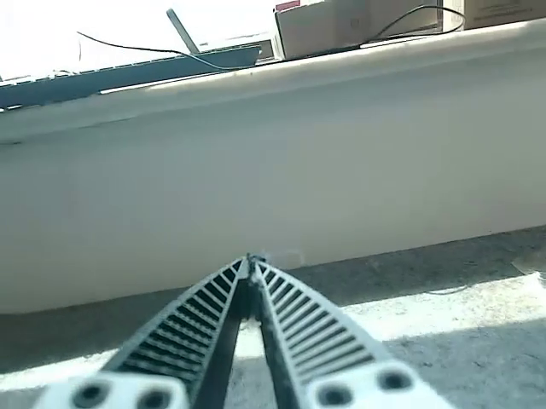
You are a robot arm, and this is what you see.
Which one is less deep in the scene, the surface at (129, 96) or the surface at (148, 227)? Reply in plain English.
Answer:
Comparing the surface at (129, 96) with the surface at (148, 227), the nearer to the camera is the surface at (129, 96).
How far away from the viewer does the surface at (513, 95) sit? Give it in cm. Reply in plain English.
Answer:
The camera sees the surface at (513, 95) at a depth of 46.7 cm.
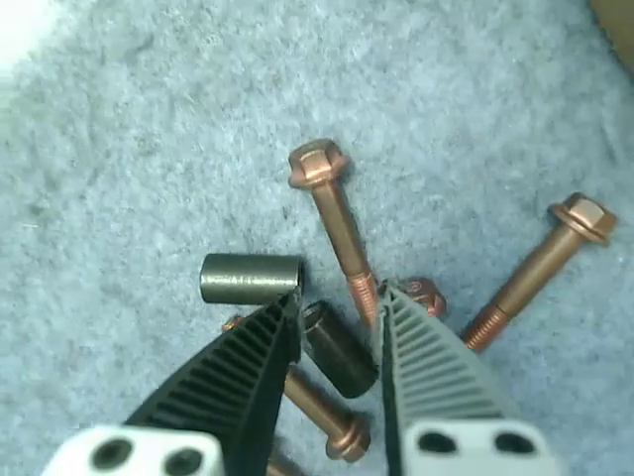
Which one is less deep in the scene, the surface at (30, 383) or the surface at (327, 68)? Reply in plain English.
Answer:
Comparing the surface at (30, 383) with the surface at (327, 68), the nearer to the camera is the surface at (327, 68).
How far away from the viewer does the surface at (105, 383) sit? Give it in cm. Reply in plain English.
Answer:
The camera sees the surface at (105, 383) at a depth of 18.9 cm.
